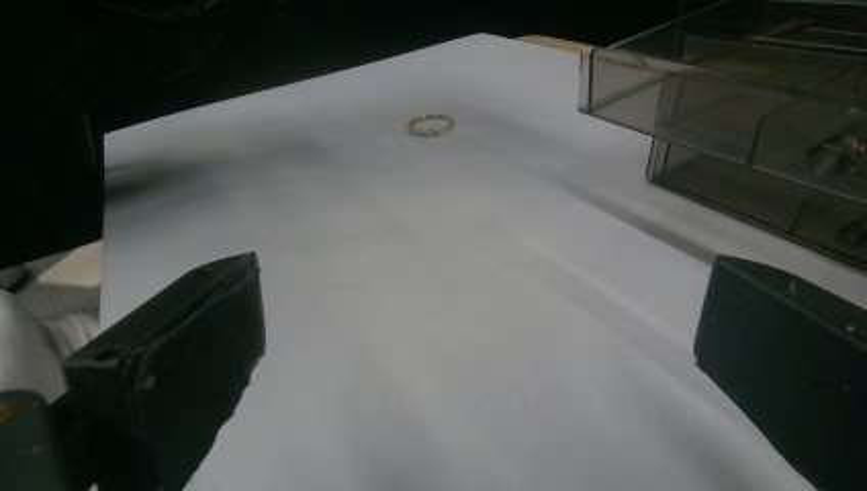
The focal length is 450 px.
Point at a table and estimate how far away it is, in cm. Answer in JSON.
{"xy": [409, 307], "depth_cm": 21.5}
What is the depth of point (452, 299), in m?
0.216
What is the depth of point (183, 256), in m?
0.271
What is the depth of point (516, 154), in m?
0.332
